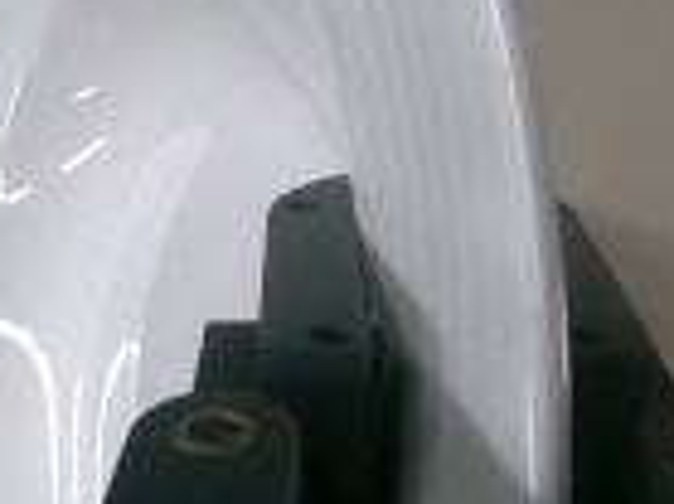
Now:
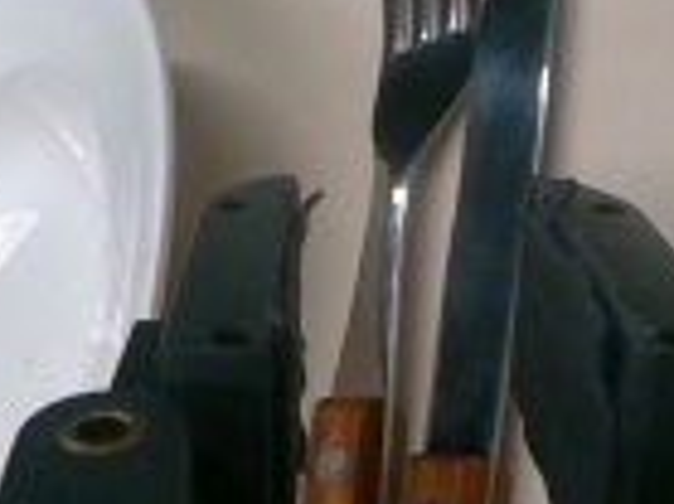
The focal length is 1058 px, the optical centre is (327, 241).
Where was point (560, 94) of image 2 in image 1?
out of view
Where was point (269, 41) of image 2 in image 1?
out of view
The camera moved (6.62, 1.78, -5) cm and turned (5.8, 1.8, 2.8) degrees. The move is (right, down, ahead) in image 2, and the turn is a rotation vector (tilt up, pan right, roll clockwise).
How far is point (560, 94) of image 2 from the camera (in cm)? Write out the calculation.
In image 1: out of view, so can't triangulate
Depth ~ 15.8 cm
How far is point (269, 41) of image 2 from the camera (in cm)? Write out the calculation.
In image 1: out of view, so can't triangulate
Depth ~ 22.2 cm
